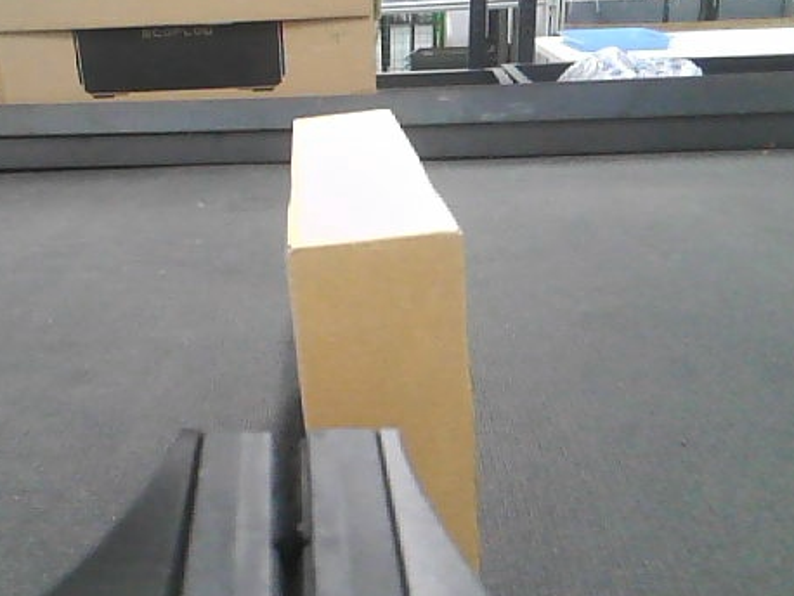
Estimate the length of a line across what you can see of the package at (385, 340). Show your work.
Physical size ≈ 4.9 cm
Edges: (297, 346), (467, 335)
Apparent size = √((467 − 297)² + (346 − 335)²) = 170 px
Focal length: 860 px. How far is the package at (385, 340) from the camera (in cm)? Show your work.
Depth = focal length × physical size / apparent size = 860 × 4.9 / 170 = 24.8 cm
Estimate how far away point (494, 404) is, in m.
0.467
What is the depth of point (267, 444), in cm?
10.6
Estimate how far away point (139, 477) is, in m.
0.415
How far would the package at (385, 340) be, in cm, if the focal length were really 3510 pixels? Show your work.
Depth = focal length × physical size / apparent size = 3510 × 4.9 / 170 = 101.2 cm
